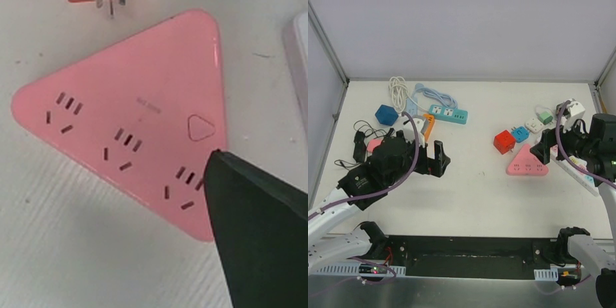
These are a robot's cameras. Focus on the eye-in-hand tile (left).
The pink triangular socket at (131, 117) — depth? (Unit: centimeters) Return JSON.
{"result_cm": 34.5}
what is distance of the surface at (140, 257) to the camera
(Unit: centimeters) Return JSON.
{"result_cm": 37.5}
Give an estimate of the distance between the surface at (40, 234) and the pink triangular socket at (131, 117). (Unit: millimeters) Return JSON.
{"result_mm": 99}
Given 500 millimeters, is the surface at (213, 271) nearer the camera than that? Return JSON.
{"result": true}
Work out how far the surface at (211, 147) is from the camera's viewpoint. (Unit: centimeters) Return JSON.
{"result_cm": 34.4}
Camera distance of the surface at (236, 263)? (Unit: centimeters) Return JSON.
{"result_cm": 13.5}
